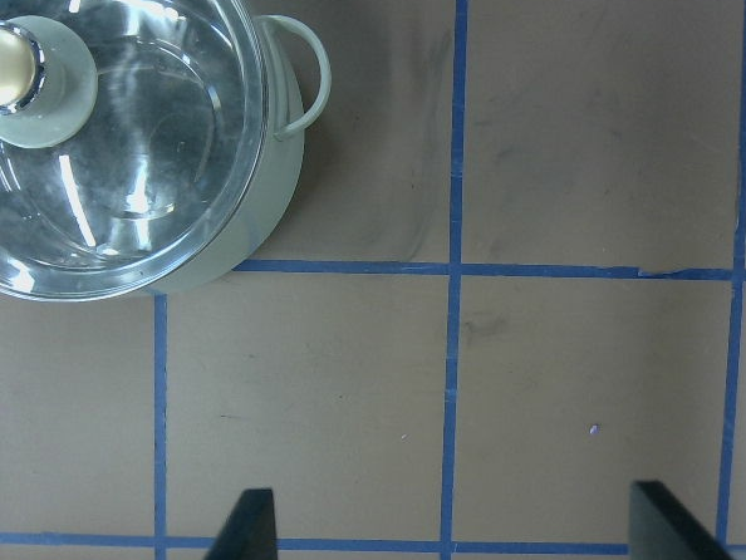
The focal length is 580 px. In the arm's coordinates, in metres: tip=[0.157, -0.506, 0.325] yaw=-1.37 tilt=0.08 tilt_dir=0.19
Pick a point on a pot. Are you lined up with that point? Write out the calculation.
Pot: pixel (155, 119)
Going straight down, the gripper lands at: (420, 346)
Offset right in the image ≈ -0.181 m
Offset up in the image ≈ 0.168 m
Image right, in the arm's axes = (cos(yaw), sin(yaw)) = (cos(-1.37), sin(-1.37)) = (0.199, -0.980)
Image up, in the arm's axes = (-sin(yaw), cos(yaw)) = (0.980, 0.199)
Move = offset right × image right + offset up × image up = -0.181 × (0.199, -0.980) + 0.168 × (0.980, 0.199) = (0.129, 0.211) m
Target = tip + move = (0.157, -0.506) + (0.129, 0.211) = (0.286, -0.295) m
Distance to move = √(0.129² + 0.211²) = 0.247 m
Lined up (within 0.02 m)? 0.247 ≥ 0.02, so no
